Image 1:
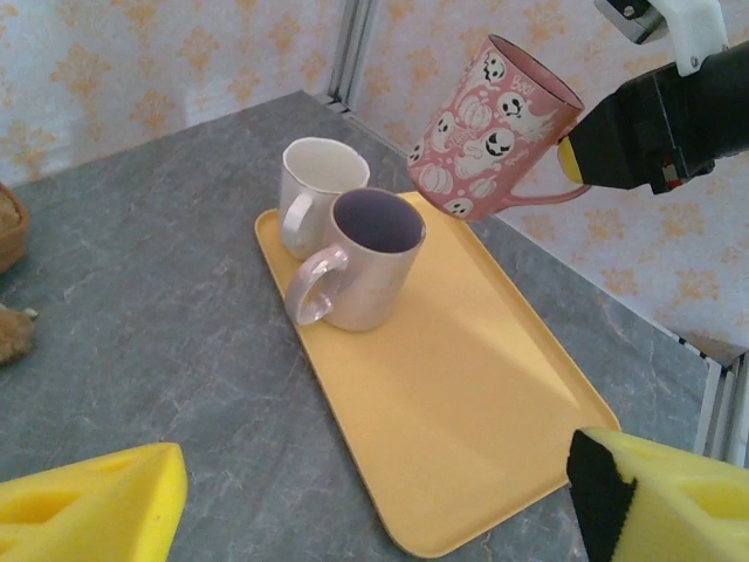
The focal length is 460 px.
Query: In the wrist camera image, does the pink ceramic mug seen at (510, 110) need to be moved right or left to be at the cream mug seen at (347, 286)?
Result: Left.
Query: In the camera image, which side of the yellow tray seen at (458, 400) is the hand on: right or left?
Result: Left.
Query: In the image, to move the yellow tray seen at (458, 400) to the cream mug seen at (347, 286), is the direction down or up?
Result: Up.
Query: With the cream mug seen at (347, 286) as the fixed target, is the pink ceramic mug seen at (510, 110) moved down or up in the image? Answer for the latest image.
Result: Down.
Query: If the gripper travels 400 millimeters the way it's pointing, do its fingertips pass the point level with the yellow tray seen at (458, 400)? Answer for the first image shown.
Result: Yes.
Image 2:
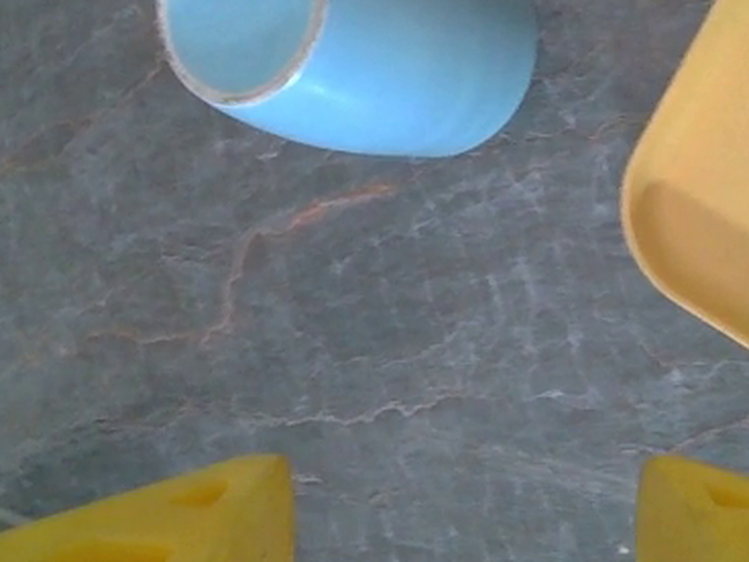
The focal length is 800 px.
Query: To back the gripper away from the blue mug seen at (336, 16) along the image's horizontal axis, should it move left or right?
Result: Right.
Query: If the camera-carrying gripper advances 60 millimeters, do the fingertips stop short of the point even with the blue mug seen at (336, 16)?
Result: Yes.
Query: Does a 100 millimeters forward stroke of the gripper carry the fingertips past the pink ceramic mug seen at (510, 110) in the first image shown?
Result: No.
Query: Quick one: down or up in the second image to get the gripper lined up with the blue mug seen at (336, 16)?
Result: Up.
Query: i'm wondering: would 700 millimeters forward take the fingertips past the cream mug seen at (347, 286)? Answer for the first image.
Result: Yes.
